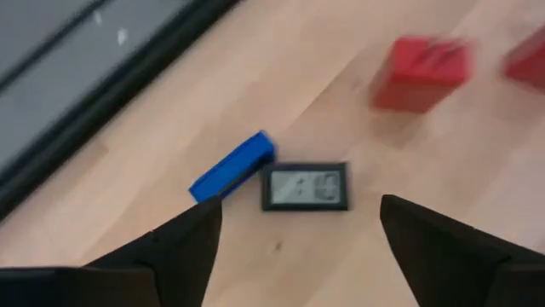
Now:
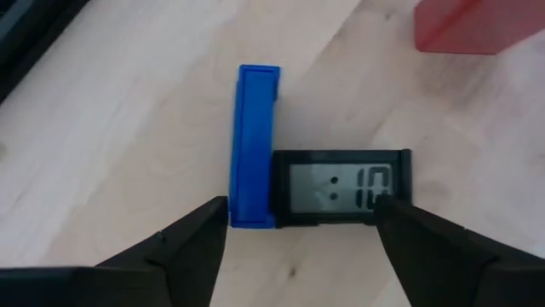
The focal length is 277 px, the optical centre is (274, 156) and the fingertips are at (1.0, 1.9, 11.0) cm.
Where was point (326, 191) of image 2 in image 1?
[295, 188]
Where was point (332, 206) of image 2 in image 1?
[299, 199]
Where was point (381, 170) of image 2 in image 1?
[331, 175]
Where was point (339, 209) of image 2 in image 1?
[304, 200]
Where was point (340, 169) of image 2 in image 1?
[304, 174]
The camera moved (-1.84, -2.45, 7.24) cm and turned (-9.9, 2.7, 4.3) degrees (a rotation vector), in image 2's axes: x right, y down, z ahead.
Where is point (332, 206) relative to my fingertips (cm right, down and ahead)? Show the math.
Same point in image 1: (299, 199)
Lens distortion: small
With the camera's turn undone = (299, 199) rotated by (9.9, -2.7, -4.3) degrees = (287, 149)
Shift in y = 149 - 206 = -57 px
Pixels from centre = 149 - 156 = -7 px
Depth = (focal length * move down - pixels from centre * move ahead) / shift = (277 * (-2.45) - (-7) * 7.24) / (-57) = (-678.65 - (-50.68)) / (-57) = -627.97 / (-57) = 11.0 cm
Right of the camera = (x - centre x) * depth / focal length = (332 - 274) * 11.0 / 277 = 2.3 cm
Down from the camera = (y - centre y) * depth / focal length = (206 - 156) * 11.0 / 277 = 2.0 cm
Offset = (right, down, depth) - fingertips = (2.3, 2.0, 11.0) - (1.0, 1.9, 11.0) = (1.3, 0.1, 0.0) cm
If I closed now, would that point be between the fingertips? yes
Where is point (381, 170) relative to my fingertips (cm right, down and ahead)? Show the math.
Same point in image 1: (331, 175)
Lens distortion: small
With the camera's turn undone = (331, 175) rotated by (9.9, -2.7, -4.3) degrees = (317, 123)
Shift in x = 317 - 381 = -64 px
Pixels from centre = 317 - 274 = 43 px
Depth = (focal length * move right - pixels from centre * move ahead) / shift = (277 * (-1.84) - 43 * 7.24) / (-64) = (-509.68 - 311.32) / (-64) = -821 / (-64) = 12.8 cm
Right of the camera = (x - centre x) * depth / focal length = (381 - 274) * 12.8 / 277 = 4.9 cm
Down from the camera = (y - centre y) * depth / focal length = (170 - 156) * 12.8 / 277 = 0.6 cm
Offset = (right, down, depth) - fingertips = (4.9, 0.6, 12.8) - (1.0, 1.9, 11.0) = (3.9, -1.3, 1.8) cm
If I closed now, would that point be between the fingertips? no
